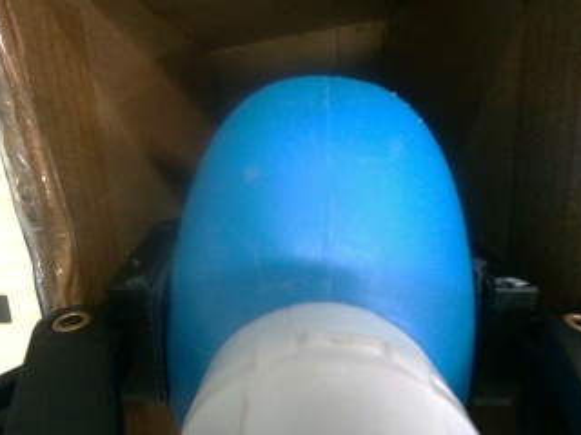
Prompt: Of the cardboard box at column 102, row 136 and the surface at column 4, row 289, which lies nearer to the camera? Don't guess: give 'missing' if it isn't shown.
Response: the cardboard box at column 102, row 136

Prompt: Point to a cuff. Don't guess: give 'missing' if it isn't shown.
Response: missing

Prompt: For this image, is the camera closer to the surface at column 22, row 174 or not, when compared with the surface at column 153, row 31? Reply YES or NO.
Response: YES

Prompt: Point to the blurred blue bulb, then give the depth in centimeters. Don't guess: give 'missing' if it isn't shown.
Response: column 322, row 236, 6.3 centimeters

